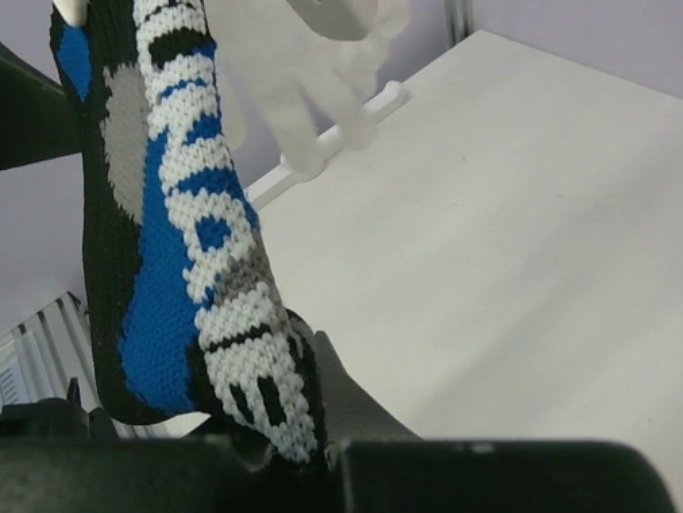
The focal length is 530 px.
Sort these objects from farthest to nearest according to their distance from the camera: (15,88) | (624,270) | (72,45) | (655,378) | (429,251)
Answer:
(429,251)
(624,270)
(655,378)
(15,88)
(72,45)

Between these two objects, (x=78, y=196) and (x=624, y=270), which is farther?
(x=78, y=196)

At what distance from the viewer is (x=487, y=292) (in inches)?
21.75

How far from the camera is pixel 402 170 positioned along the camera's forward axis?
27.45 inches

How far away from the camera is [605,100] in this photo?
68.4cm

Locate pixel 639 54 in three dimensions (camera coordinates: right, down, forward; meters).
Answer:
(0.361, -0.245, 0.664)

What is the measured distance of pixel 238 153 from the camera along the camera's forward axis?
0.76m

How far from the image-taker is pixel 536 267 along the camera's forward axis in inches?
21.93

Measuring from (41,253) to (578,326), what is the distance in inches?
25.17

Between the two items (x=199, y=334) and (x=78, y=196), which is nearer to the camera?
(x=199, y=334)

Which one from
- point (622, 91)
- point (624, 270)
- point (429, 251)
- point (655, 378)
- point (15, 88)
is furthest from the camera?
point (622, 91)

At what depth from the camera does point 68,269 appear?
0.70 m

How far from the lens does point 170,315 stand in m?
0.08

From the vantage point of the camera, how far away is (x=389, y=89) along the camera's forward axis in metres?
0.78

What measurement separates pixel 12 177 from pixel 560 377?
625 mm

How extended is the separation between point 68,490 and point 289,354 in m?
0.04

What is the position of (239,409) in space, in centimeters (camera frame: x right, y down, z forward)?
(-1.4, 2.1, 7.1)

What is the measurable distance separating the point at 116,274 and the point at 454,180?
60.5 centimetres

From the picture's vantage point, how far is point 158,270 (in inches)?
3.18

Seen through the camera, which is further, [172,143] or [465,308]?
[465,308]

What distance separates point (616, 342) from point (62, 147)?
0.48 metres

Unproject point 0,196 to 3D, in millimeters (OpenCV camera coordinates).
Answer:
(-402, -71, 598)

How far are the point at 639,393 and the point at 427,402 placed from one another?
0.18m
